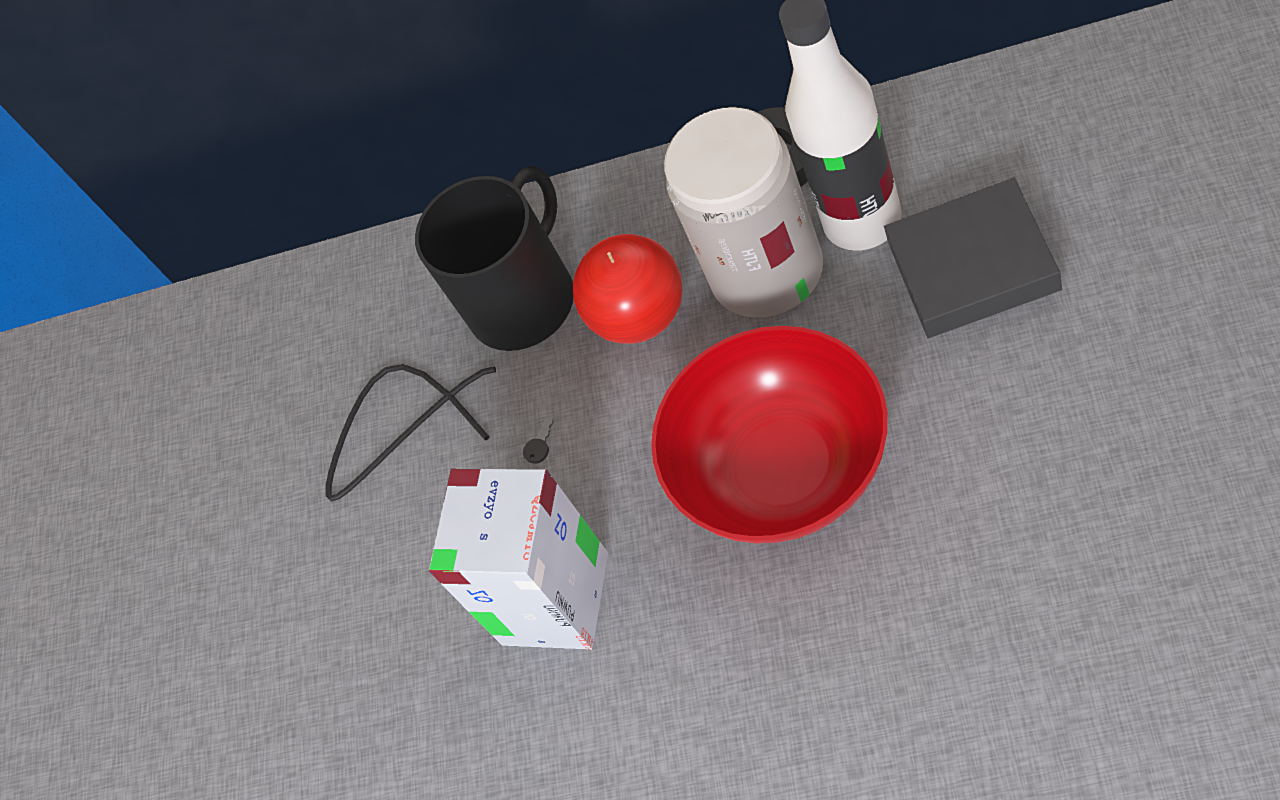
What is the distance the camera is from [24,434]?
1360mm

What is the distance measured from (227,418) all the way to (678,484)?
1.322 feet

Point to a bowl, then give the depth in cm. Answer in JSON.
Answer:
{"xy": [770, 434], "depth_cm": 115.8}

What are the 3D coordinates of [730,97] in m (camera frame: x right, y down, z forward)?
(0.094, -0.315, 1.702)

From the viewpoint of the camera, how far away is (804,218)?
1153 mm

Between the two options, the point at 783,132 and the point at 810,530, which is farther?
the point at 783,132

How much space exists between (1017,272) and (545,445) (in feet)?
1.185

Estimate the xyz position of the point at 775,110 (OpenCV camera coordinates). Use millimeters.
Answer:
(106, -226, 1278)

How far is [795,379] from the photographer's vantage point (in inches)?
45.57

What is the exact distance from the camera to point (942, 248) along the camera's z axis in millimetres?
1168

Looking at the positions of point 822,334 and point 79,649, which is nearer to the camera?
point 822,334

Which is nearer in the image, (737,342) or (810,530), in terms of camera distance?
(810,530)

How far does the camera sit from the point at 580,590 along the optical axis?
3.602ft

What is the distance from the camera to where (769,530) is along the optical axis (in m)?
1.109

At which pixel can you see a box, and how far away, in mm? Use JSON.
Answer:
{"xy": [520, 558], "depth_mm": 1013}

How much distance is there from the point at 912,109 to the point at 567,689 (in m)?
0.519

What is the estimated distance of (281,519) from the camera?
1246 mm

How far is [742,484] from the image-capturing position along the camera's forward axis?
1.145 metres

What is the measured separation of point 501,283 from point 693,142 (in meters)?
0.179
